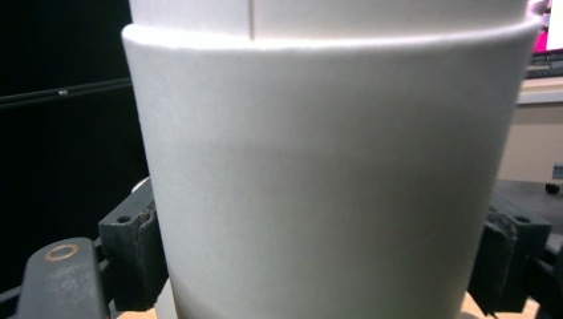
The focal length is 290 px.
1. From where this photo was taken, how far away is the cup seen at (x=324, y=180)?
4.4 cm
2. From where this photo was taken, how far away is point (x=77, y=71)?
112.6 cm
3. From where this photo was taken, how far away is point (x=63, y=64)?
108.4 cm
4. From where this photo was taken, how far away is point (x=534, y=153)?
119.9 cm
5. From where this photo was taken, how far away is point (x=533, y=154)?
120.3 cm
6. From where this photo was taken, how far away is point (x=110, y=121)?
125.0 cm
